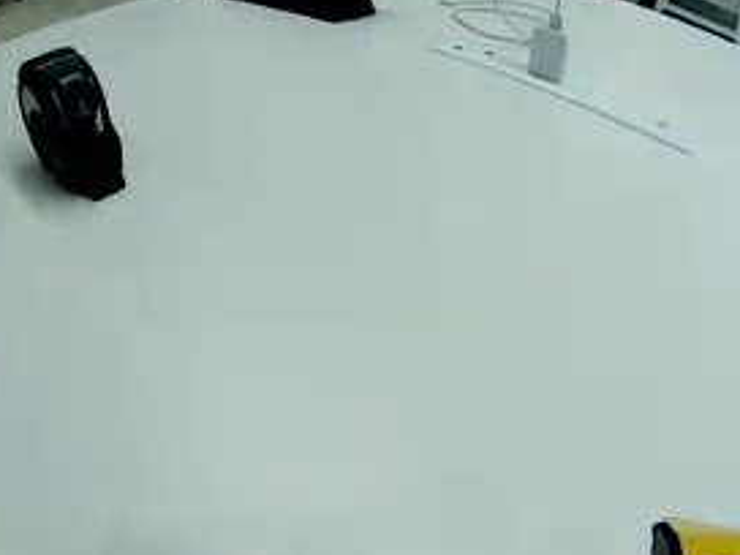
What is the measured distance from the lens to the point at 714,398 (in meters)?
0.26

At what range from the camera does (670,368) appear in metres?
0.27

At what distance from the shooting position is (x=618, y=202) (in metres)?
0.39

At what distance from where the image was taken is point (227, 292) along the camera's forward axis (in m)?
0.29

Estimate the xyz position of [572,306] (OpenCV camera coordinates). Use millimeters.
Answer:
(111, 16, 302)

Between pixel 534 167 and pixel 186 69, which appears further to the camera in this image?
pixel 186 69

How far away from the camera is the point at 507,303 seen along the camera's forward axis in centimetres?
30.0

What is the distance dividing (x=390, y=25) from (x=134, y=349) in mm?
535

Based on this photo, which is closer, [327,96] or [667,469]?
[667,469]

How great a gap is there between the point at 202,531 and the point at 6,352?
0.461 feet

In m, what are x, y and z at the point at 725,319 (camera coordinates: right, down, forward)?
(0.217, 0.027, 0.303)

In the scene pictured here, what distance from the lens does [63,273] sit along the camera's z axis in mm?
290

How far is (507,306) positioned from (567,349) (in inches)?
1.58

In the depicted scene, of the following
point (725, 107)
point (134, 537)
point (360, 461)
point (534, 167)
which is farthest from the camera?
point (725, 107)

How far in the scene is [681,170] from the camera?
0.44 metres

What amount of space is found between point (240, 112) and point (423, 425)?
0.31 metres

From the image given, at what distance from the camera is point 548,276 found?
1.050ft

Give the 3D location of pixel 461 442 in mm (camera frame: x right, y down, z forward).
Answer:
(39, 69, 235)

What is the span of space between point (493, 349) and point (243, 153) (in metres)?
0.23

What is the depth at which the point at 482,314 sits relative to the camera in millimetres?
293

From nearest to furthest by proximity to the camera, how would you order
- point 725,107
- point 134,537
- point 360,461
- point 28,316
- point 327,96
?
point 134,537, point 360,461, point 28,316, point 327,96, point 725,107

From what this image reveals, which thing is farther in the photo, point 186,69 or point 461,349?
point 186,69

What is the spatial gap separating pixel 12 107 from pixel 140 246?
0.28m
